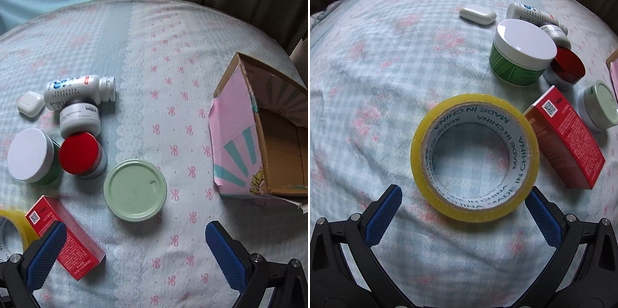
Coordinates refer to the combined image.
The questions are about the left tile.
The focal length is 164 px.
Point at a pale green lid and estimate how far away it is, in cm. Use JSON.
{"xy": [135, 190], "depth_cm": 17.7}
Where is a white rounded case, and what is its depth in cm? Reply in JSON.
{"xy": [30, 105], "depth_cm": 21.8}
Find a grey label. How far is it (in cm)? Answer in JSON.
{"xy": [80, 119], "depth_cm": 17.9}
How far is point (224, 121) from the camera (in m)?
0.177
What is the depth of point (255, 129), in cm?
11.9
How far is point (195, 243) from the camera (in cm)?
19.5
